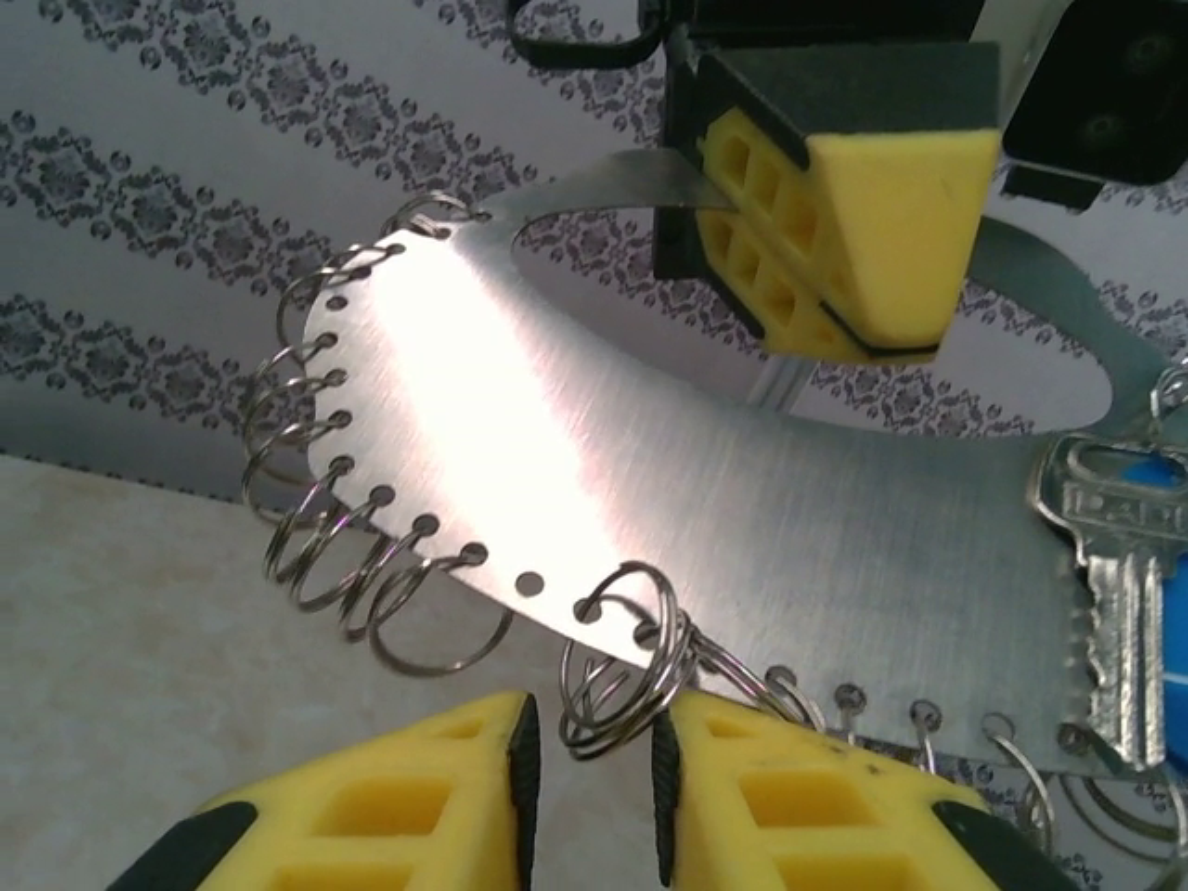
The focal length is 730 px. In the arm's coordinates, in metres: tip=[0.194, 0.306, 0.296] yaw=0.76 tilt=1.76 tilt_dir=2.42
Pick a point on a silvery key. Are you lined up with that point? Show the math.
Silvery key: pixel (1110, 557)
Going straight down, the gripper lands: below the image
Error right in the image ≈ 0.060 m
Error up in the image ≈ 0.016 m
Image right, in the arm's axes = (cos(yaw), sin(yaw)) = (cos(0.76), sin(0.76)) = (0.725, 0.689)
Image up, in the arm's axes = (-sin(yaw), cos(yaw)) = (-0.689, 0.725)
Move = error right × image right + error up × image up = 0.060 × (0.725, 0.689) + 0.016 × (-0.689, 0.725) = (0.032, 0.053) m
Target = tip + move = (0.194, 0.306) + (0.032, 0.053) = (0.226, 0.359) m
Length of the move = √(0.032² + 0.053²) = 0.062 m
Lined up (within 0.02 m)? 0.062 ≥ 0.02, so no
